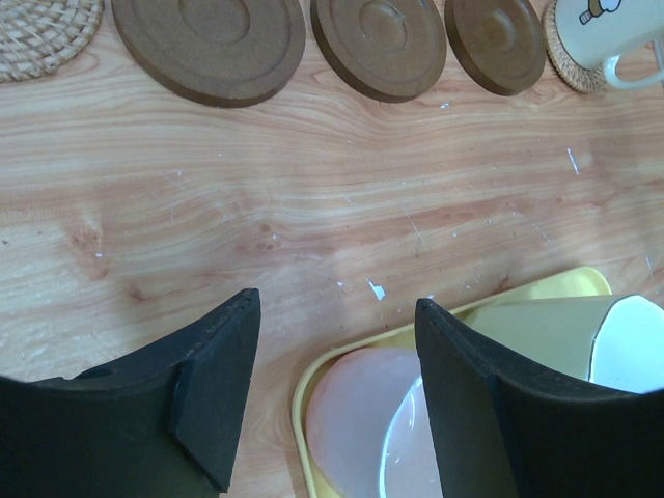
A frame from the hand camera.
Q: which way does the yellow tray near <579, 282> move in the image to get to the ringed brown disc near <220, 52>, up or down?
A: Up
Q: Does the ringed brown disc near <220, 52> have to move farther from or closer to the camera to get to the yellow tray near <579, 282>?
A: Farther
Q: Tell me if the woven rattan disc near <45, 33> is up or down from the yellow tray near <579, 282> in this photo.
A: Up
Q: Can you tell me if the yellow tray near <579, 282> is right or left of the ringed brown disc near <220, 52> in this shot?
A: Right
Q: Determine if the woven rattan disc near <45, 33> sits right or left of the ringed brown disc near <220, 52> in the picture.
A: Left
